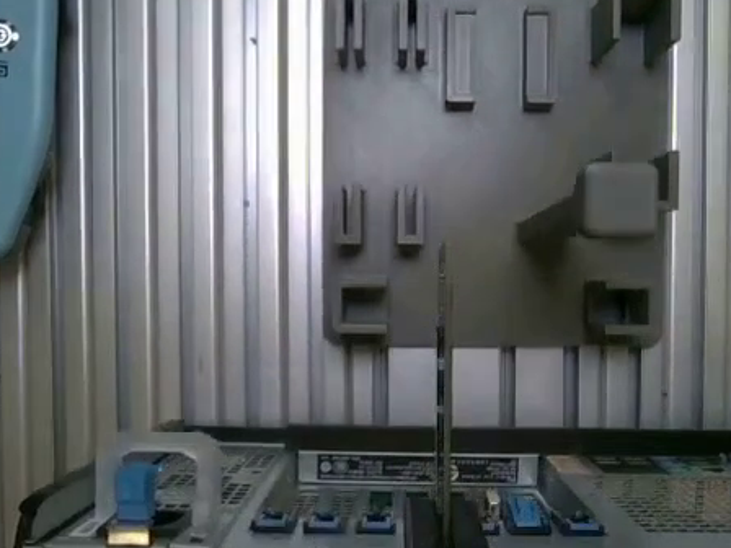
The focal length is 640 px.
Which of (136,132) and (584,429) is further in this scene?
(136,132)

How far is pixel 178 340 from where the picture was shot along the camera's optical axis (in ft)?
1.304

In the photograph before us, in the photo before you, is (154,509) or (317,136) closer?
(154,509)

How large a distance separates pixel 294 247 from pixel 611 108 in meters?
0.209

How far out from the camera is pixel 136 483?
0.762ft

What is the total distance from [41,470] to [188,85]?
255 millimetres

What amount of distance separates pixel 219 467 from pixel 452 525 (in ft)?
0.508

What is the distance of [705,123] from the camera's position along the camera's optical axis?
0.395m

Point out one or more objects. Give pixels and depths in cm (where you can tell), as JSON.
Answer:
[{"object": "fixture plate", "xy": [493, 168], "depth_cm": 38.9}, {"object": "ram", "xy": [443, 366]}]

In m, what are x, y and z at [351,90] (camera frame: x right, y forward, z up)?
(-0.008, 0.394, 0.109)

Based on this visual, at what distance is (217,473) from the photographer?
25.9cm

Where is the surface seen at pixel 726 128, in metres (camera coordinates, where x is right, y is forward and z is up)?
(0.224, 0.394, 0.091)

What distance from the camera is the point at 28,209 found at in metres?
0.384

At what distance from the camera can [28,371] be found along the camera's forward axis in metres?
0.399

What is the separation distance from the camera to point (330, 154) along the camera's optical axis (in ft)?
1.289

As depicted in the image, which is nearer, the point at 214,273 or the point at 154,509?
the point at 154,509

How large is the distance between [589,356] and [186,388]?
250mm

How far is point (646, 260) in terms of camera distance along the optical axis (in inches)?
15.16
